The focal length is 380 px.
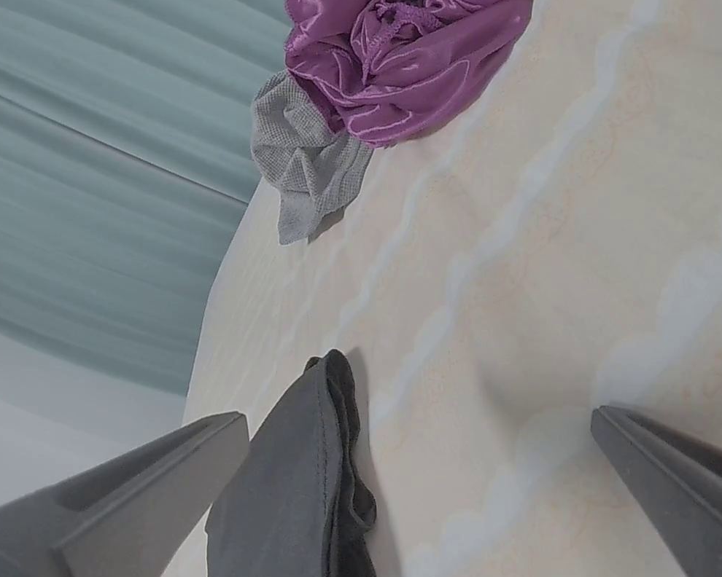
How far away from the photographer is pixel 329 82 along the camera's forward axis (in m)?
0.245

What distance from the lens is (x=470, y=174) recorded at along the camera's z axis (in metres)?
0.173

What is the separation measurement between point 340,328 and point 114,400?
106.22 inches

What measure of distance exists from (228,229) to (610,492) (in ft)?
6.103

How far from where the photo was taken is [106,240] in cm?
171.8

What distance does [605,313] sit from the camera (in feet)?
0.311

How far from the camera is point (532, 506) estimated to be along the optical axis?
0.099 meters

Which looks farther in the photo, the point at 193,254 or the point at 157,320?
the point at 157,320

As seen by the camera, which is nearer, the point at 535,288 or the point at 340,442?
the point at 535,288

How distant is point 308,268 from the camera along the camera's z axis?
1.197 ft

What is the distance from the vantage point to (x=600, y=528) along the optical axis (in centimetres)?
7.8

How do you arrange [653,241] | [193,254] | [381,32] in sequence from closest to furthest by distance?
[653,241], [381,32], [193,254]

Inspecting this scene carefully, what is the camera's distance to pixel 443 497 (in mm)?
133

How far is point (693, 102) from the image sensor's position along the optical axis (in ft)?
0.251

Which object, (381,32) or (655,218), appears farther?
(381,32)

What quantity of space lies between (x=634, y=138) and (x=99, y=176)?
6.456 ft

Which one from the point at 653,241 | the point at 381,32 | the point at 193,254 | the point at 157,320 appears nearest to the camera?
the point at 653,241

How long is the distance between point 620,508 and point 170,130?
1.772 metres

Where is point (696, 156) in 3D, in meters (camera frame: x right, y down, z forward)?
(0.092, -0.034, 0.075)

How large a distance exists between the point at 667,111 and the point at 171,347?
8.305 feet

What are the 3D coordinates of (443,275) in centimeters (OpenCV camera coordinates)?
(3.8, -0.6, 17.1)

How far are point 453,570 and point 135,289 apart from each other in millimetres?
2205

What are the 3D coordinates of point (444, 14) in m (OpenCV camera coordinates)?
(0.044, -0.151, 0.173)
